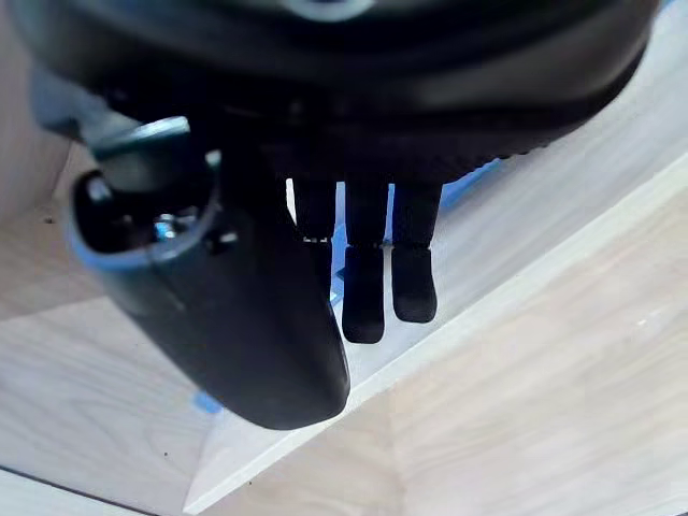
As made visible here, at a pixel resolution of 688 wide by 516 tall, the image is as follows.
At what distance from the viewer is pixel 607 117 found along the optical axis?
0.183 metres

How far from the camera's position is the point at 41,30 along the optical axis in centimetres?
3.9

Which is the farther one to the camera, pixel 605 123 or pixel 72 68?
pixel 605 123

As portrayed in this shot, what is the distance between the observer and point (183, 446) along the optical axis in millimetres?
427

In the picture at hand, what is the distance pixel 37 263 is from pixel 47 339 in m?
0.121

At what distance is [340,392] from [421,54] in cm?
7.4

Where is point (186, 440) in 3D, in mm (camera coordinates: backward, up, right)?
(-434, -240, -219)

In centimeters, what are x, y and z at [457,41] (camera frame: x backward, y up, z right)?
(-4.2, 2.8, 1.4)

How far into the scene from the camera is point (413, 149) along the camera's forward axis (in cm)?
5.9

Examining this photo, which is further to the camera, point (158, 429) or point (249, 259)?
point (158, 429)

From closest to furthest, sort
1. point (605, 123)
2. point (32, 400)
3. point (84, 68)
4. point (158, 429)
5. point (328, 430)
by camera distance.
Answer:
1. point (84, 68)
2. point (605, 123)
3. point (32, 400)
4. point (158, 429)
5. point (328, 430)

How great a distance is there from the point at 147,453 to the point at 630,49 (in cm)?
52.6

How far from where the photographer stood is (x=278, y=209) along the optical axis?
57 mm

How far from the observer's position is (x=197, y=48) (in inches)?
1.59

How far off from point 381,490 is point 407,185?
626mm

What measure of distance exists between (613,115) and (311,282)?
0.212 metres

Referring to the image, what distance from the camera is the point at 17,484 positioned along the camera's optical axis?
30.2 centimetres

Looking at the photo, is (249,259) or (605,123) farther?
(605,123)

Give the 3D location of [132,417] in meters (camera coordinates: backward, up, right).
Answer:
(-0.410, -0.198, -0.275)

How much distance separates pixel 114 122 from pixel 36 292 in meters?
0.539

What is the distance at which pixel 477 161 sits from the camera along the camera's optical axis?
0.067 metres

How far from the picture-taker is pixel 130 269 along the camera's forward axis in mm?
46

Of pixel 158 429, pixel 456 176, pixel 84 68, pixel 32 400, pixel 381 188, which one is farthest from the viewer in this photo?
pixel 158 429
